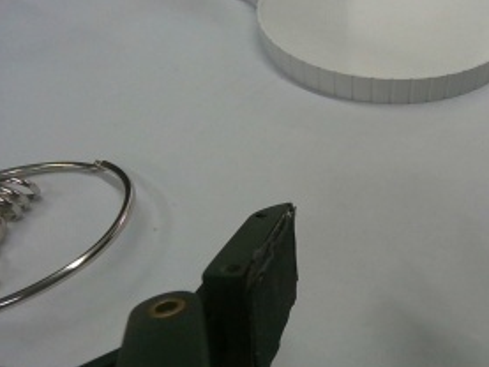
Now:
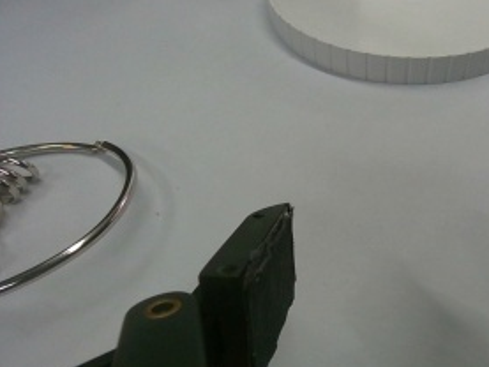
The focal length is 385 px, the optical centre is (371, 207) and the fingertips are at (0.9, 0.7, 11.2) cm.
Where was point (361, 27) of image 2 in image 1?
[349, 49]
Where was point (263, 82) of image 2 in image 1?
[256, 102]
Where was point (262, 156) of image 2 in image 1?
[255, 172]
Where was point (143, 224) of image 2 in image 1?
[141, 239]
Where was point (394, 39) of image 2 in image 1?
[379, 61]
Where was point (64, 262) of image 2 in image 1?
[65, 277]
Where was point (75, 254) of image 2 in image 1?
[76, 270]
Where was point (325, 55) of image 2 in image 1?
[314, 77]
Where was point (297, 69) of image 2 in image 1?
[287, 90]
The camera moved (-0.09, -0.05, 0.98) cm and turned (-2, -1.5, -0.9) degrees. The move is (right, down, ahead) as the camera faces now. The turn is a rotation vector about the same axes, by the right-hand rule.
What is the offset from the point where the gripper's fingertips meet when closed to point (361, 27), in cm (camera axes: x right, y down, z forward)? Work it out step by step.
In image 1: (349, 49)
Lens distortion: small
Without the rotation = (349, 49) rotated by (2, 1.5, 0.9) degrees = (361, 33)
Shift in y = 33 - 27 = 6 px, too small to triangulate
Estimated depth: about 20.6 cm
Right of the camera = (x - centre x) * depth / focal length = (361 - 371) * 20.6 / 385 = -0.5 cm
Down from the camera = (y - centre y) * depth / focal length = (27 - 207) * 20.6 / 385 = -9.6 cm
Offset = (right, down, depth) - fingertips = (-0.5, -9.6, 20.6) - (0.9, 0.7, 11.2) = (-1.4, -10.3, 9.4) cm
Is that point where the fingertips would close? no
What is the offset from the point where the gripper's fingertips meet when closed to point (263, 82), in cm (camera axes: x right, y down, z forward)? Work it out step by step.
In image 1: (256, 102)
Lens distortion: small
Without the rotation = (256, 102) rotated by (2, 1.5, 0.9) degrees = (268, 87)
Shift in x = 268 - 263 = 5 px, too small to triangulate
Estimated depth: about 19.9 cm
Right of the camera = (x - centre x) * depth / focal length = (263 - 371) * 19.9 / 385 = -5.6 cm
Down from the camera = (y - centre y) * depth / focal length = (82 - 207) * 19.9 / 385 = -6.5 cm
Offset = (right, down, depth) - fingertips = (-5.6, -6.5, 19.9) - (0.9, 0.7, 11.2) = (-6.5, -7.2, 8.7) cm
Is that point where the fingertips would close? no
